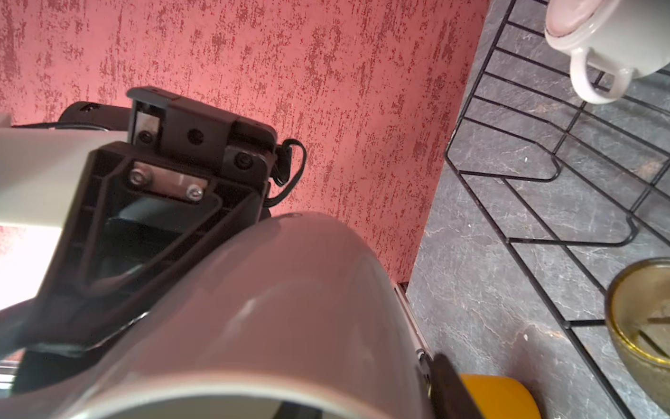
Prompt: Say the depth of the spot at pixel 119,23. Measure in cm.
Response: 58.8 centimetres

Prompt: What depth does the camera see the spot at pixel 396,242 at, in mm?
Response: 757 millimetres

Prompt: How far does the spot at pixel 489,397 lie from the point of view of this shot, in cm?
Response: 32.1 centimetres

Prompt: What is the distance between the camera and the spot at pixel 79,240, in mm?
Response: 115 millimetres

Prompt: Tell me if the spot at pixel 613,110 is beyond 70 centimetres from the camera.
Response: No

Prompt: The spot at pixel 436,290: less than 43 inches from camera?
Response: Yes

